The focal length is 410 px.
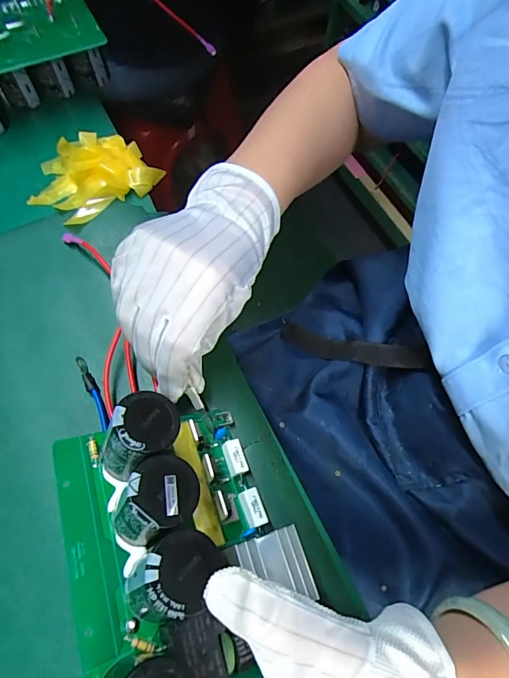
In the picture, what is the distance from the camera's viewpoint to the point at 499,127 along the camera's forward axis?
0.236 m

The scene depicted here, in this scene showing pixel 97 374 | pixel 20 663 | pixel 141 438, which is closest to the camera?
pixel 141 438

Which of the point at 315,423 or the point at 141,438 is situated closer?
the point at 141,438

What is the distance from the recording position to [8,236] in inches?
13.70

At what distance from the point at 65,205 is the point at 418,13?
12.21 inches

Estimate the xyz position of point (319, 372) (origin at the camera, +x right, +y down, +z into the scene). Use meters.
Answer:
(0.062, 0.032, 0.385)

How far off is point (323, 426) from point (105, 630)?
220 mm

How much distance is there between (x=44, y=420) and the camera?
0.287m

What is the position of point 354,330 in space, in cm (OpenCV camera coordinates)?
(10.2, -0.8, 41.3)

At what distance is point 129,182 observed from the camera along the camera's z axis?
35.9cm

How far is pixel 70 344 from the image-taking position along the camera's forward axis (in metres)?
0.303

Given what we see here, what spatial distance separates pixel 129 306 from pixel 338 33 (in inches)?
45.33

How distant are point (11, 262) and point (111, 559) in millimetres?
254

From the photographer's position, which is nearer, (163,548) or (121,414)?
(163,548)

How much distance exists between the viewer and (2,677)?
22.6 cm

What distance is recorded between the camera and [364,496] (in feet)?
1.130

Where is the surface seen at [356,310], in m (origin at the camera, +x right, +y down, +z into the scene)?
(0.110, -0.031, 0.440)

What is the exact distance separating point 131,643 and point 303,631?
8.7cm

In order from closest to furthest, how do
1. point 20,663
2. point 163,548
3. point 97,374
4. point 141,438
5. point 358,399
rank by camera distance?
point 163,548
point 141,438
point 20,663
point 97,374
point 358,399

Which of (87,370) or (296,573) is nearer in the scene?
(296,573)

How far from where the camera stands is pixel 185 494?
7.76 inches

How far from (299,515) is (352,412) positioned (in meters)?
0.158

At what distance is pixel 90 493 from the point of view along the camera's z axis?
8.98 inches
